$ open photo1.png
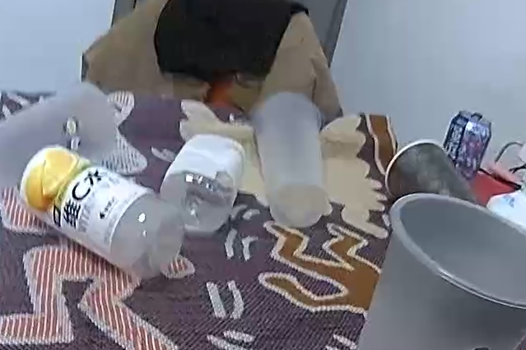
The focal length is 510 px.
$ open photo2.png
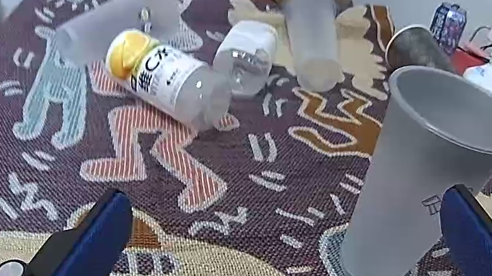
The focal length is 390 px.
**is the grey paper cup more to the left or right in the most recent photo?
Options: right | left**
right

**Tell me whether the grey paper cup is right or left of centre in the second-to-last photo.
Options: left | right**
right

